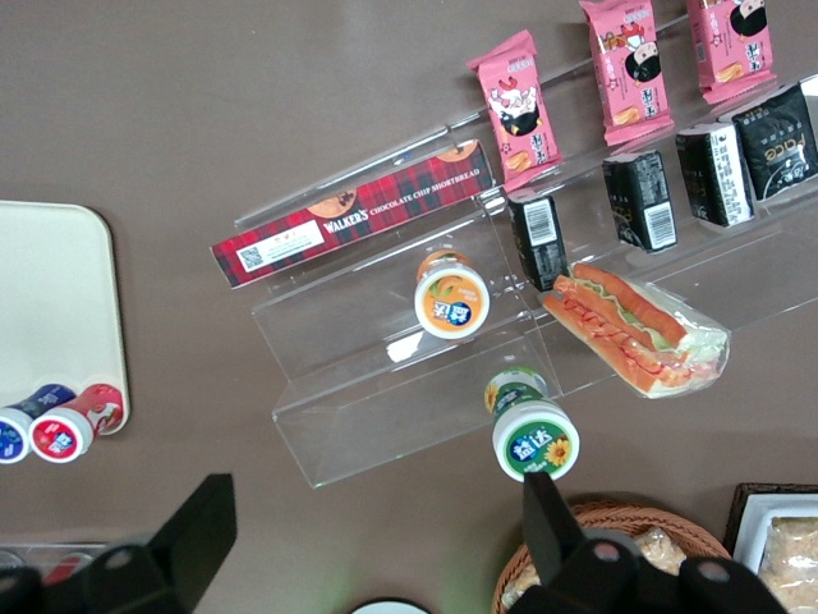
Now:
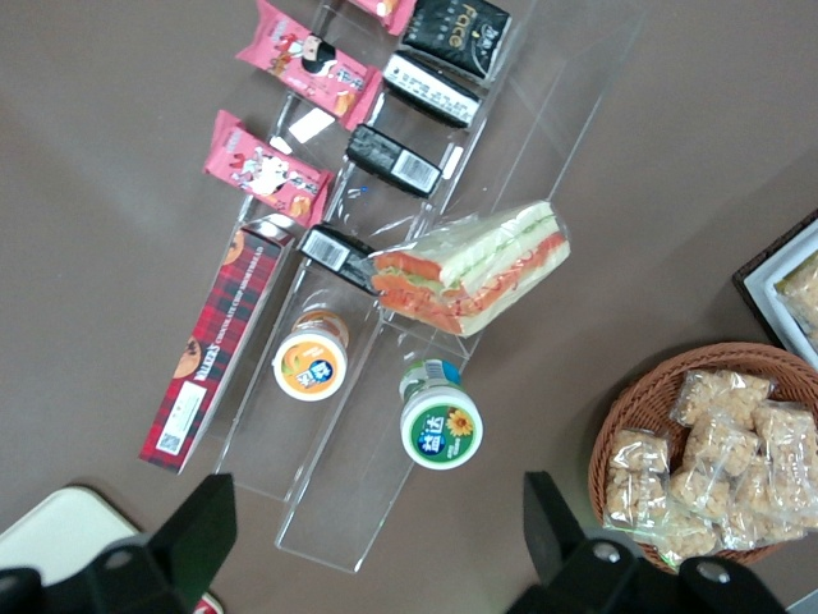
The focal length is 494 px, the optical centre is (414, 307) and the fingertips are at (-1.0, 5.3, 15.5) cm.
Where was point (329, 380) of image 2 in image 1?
[457, 326]
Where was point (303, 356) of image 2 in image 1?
[457, 291]
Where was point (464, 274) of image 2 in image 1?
[690, 349]
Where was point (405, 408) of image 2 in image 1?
[523, 405]
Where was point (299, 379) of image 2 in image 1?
[436, 306]
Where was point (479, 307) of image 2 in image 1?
[673, 382]
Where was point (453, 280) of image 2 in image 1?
[684, 349]
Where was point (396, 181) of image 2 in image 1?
[637, 218]
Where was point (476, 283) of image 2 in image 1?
[688, 361]
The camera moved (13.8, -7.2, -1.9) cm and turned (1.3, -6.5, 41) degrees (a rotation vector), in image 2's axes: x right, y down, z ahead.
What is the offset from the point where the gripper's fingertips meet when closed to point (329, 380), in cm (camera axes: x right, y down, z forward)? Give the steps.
Same point in image 1: (457, 326)
Lens distortion: small
With the camera's turn undone = (457, 326) rotated by (-1.3, 6.5, -41) degrees = (515, 284)
Parallax in x = 515 − 329 = 186 px
Pixels from centre = 515 − 414 = 101 px
Depth = (focal length × move right − pixels from centre × move ahead) / parallax = (494 × 13.8 − 101 × (-1.9)) / 186 = (6817.2 − (-191.9)) / 186 = 7009.1 / 186 = 37.7 cm
Right of the camera = (x − centre x) × depth / focal length = (329 − 414) × 37.7 / 494 = -6.5 cm
Down from the camera = (y − centre y) × depth / focal length = (380 − 307) × 37.7 / 494 = 5.6 cm
Offset = (right, down, depth) − fingertips = (-6.5, 5.6, 37.7) − (-1.0, 5.3, 15.5) = (-5.5, 0.3, 22.2) cm
Would the fingertips close on that exact spot? no
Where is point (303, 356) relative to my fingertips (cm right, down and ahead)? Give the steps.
Same point in image 1: (457, 291)
Lens distortion: small
With the camera's turn undone = (457, 291) rotated by (-1.3, 6.5, -41) degrees = (492, 257)
Parallax in x = 492 − 303 = 189 px
Pixels from centre = 492 − 414 = 78 px
Depth = (focal length × move right − pixels from centre × move ahead) / parallax = (494 × 13.8 − 78 × (-1.9)) / 189 = (6817.2 − (-148.2)) / 189 = 6965.4 / 189 = 36.9 cm
Right of the camera = (x − centre x) × depth / focal length = (303 − 414) × 36.9 / 494 = -8.3 cm
Down from the camera = (y − centre y) × depth / focal length = (356 − 307) × 36.9 / 494 = 3.7 cm
Offset = (right, down, depth) − fingertips = (-8.3, 3.7, 36.9) − (-1.0, 5.3, 15.5) = (-7.3, -1.6, 21.4) cm
Would the fingertips close on that exact spot? no
